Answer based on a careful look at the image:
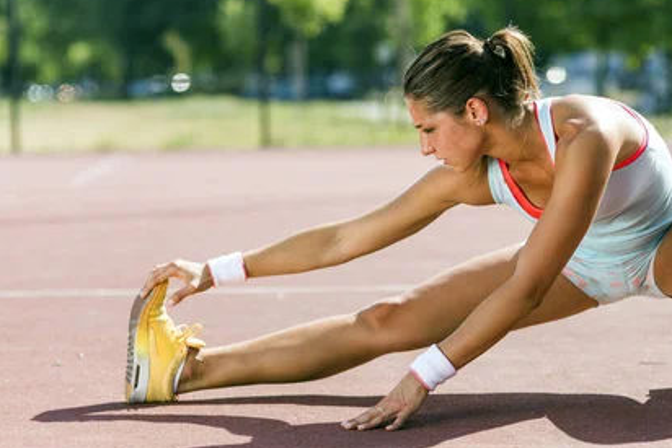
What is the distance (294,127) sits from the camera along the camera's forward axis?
31.9m

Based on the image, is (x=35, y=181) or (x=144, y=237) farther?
(x=35, y=181)

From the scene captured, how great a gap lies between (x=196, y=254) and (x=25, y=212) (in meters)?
3.82

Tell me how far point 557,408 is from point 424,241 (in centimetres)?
529

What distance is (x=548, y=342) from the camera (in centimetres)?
585

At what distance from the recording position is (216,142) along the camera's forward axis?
2515 cm

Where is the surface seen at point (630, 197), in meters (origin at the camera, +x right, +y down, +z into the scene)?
(0.87, -0.08, 4.52)

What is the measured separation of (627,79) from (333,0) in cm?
1527

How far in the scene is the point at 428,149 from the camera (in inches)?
163

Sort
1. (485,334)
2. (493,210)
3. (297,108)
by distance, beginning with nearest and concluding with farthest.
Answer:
1. (485,334)
2. (493,210)
3. (297,108)

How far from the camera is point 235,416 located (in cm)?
455

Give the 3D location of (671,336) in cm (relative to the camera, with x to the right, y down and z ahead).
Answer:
(132, 44, 601)

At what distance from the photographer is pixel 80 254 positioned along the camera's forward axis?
951cm

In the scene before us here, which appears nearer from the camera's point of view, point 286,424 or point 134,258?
point 286,424

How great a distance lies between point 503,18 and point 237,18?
29.8m

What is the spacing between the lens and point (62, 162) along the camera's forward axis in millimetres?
20952

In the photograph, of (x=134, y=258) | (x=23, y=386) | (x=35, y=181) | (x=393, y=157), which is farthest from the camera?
(x=393, y=157)

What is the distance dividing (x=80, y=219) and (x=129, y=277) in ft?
13.1

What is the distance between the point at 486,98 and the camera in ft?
13.6

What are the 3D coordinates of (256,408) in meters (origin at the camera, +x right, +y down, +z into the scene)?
(-0.24, 0.56, 4.67)

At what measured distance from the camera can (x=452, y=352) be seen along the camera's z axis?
13.6ft

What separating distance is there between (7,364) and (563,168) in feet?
7.91
